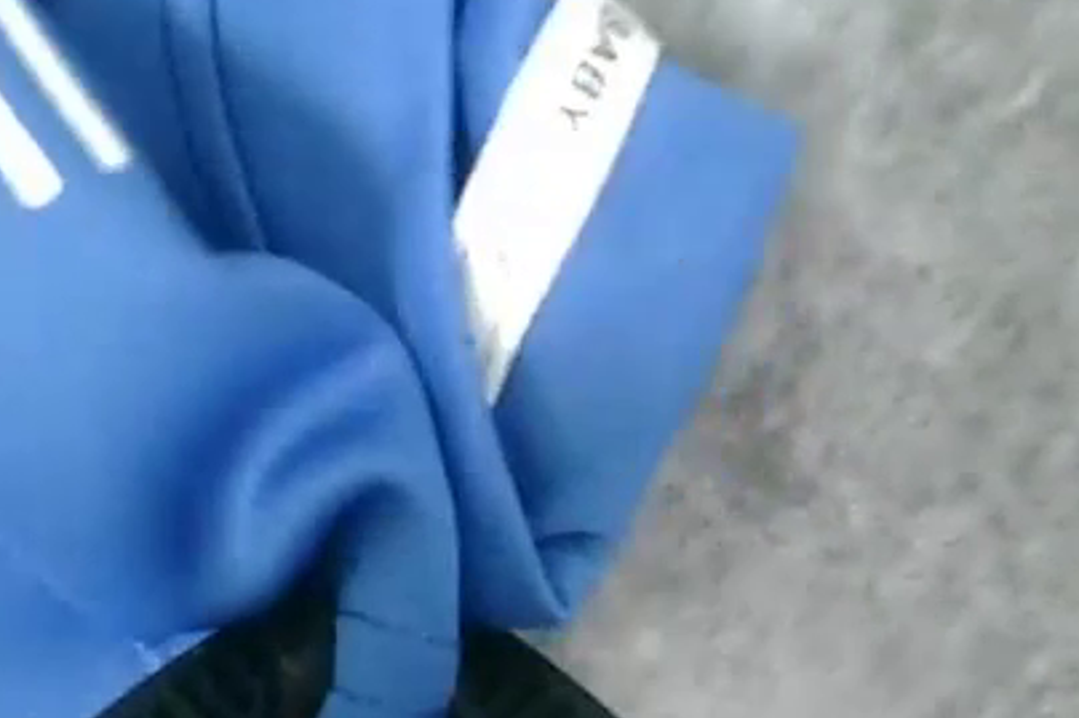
[request] Looking at the white label, how wide is it (cm)? Digits only.
[reply] 1.2
[request] how long is the thing, the white label
(Unit: cm) Digits only.
[reply] 3.4
